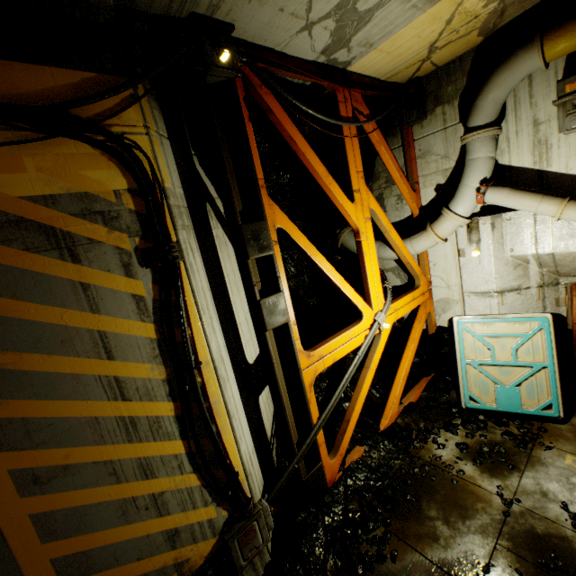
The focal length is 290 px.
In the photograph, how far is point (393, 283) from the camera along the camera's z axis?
8.15 metres

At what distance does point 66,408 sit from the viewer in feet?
8.76

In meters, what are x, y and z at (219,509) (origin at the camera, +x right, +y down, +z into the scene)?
(-0.87, 2.81, 3.65)

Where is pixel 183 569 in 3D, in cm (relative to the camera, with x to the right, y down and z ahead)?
(-123, 329, 337)

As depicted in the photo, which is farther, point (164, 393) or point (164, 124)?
point (164, 124)

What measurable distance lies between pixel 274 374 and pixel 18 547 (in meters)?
2.88

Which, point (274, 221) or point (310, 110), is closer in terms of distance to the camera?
point (274, 221)

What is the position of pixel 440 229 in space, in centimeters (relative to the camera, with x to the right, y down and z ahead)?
(322, -124, 607)

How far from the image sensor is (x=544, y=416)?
551 cm

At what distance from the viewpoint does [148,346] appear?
311 centimetres

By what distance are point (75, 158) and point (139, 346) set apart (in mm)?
1916

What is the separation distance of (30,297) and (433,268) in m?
7.53

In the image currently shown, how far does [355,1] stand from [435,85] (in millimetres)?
3440

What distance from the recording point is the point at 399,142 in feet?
22.8

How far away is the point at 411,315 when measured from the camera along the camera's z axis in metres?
8.01

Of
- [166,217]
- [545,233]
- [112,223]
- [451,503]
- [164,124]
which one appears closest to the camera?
[112,223]

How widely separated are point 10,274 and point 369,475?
230 inches

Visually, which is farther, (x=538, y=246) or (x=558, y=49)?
(x=538, y=246)

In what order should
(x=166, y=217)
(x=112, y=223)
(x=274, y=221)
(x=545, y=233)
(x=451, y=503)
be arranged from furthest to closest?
(x=545, y=233), (x=451, y=503), (x=274, y=221), (x=166, y=217), (x=112, y=223)

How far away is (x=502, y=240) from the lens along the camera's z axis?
224 inches

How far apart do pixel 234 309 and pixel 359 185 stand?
10.7 feet

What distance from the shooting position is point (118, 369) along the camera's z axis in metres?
2.93

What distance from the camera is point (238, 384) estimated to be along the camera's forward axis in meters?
4.20
